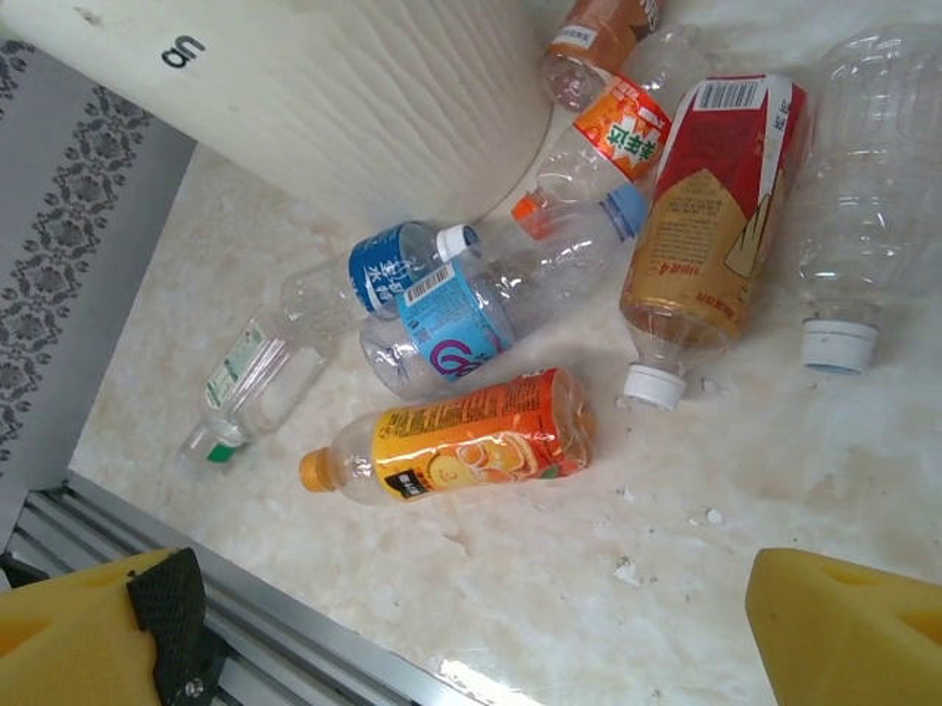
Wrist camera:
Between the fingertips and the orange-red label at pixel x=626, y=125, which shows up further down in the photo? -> The fingertips
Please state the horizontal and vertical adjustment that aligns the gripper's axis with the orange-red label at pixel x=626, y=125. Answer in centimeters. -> Right 9.4 cm, then up 4.8 cm
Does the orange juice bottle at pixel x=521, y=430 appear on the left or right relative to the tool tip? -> Right
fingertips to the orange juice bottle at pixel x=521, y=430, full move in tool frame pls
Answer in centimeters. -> Right 2.7 cm, then down 9.8 cm, then forward 19.7 cm
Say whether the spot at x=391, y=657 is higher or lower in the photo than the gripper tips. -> Lower
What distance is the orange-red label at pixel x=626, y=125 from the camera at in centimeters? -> About 34.8 cm
